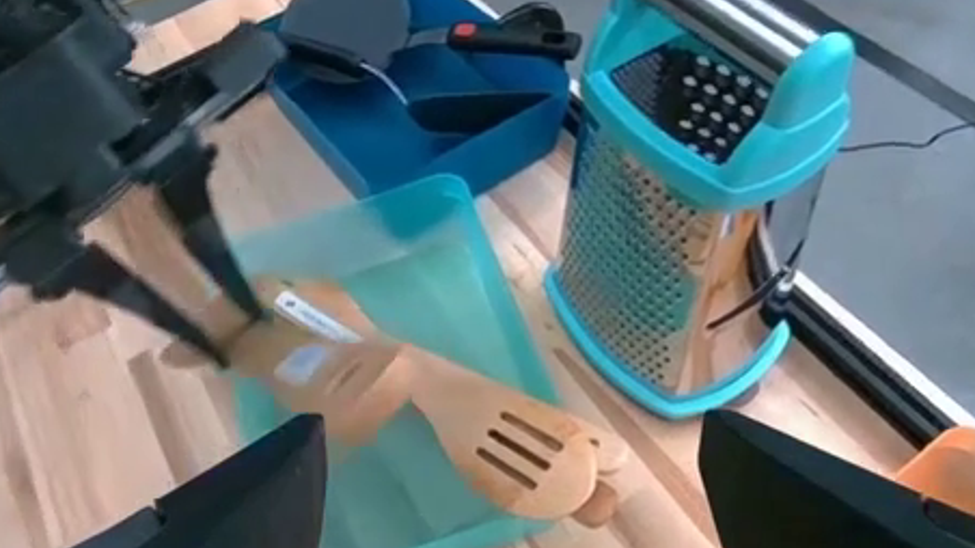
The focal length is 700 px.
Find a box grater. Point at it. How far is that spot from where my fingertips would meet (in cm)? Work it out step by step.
Where the fingertips would meet: at (527, 436), depth ≈ 10.9 cm
Box grater: at (712, 80), depth ≈ 37.2 cm
Ahead = object depth - fingertip depth = 37.2 - 10.9 = 26.3 cm
Right of the fingertips ≈ 12.5 cm
Down from the fingertips ≈ -14.5 cm
Total distance = √(ahead² + right² + down²) = √(26.3² + 12.5² + (-14.5)²) = 32.5 cm
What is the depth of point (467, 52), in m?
0.654
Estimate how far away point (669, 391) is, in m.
0.434
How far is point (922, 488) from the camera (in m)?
0.371
